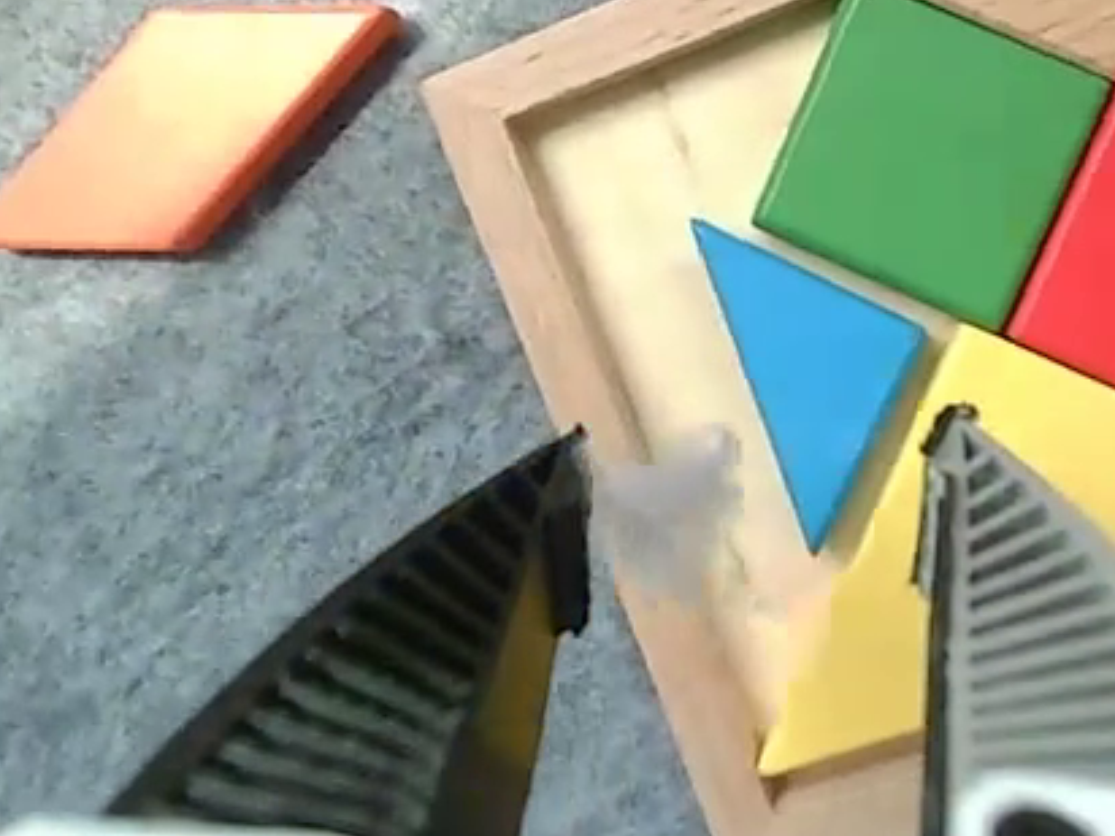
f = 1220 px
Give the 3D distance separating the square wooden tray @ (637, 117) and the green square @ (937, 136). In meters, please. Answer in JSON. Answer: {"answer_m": 0.042}
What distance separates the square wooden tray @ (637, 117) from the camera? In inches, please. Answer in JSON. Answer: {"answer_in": 6.7}
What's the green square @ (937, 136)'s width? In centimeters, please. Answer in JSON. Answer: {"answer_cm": 3.5}
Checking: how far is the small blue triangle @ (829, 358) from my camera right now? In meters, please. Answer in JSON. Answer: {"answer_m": 0.162}
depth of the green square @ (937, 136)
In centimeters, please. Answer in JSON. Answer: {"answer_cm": 15.7}
